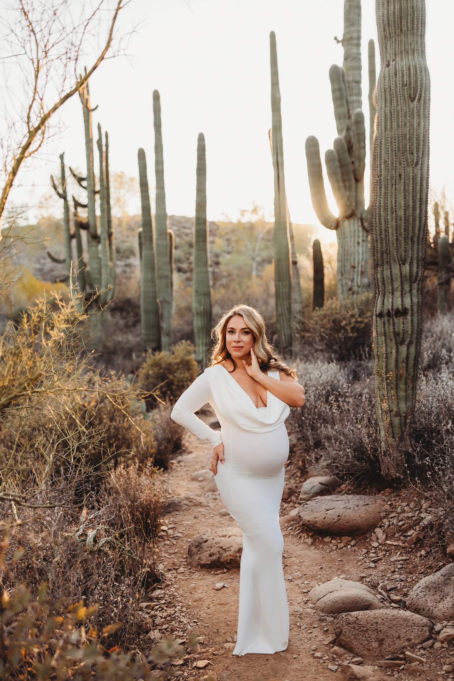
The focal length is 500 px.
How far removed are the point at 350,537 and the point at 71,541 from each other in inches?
89.7

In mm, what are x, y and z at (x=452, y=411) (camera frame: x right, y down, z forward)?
(1932, 612, 4264)

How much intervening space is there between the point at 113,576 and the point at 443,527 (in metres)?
2.19

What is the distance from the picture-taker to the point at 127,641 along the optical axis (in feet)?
8.82

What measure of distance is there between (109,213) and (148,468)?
369 inches

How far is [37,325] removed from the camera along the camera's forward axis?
2.68 m

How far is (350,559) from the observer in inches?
148

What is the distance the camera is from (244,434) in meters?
2.76

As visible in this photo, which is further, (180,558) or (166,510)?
(166,510)

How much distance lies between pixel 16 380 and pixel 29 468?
141 centimetres

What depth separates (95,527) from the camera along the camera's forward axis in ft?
10.7

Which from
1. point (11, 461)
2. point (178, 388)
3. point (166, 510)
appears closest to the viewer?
point (11, 461)

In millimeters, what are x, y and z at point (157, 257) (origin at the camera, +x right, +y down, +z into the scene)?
(-1629, -1943, 11732)

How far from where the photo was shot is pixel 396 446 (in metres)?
4.22

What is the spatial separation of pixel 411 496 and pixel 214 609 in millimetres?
1826

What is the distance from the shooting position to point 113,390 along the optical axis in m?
4.25

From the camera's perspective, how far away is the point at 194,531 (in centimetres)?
462

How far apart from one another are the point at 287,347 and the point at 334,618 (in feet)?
23.7

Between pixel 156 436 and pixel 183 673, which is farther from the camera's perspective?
pixel 156 436

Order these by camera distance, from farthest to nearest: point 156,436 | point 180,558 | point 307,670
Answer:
point 156,436 > point 180,558 > point 307,670

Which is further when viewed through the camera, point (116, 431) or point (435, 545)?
point (116, 431)

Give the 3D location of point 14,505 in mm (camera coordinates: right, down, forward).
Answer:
(-1078, 835, 2487)

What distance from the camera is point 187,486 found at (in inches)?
226
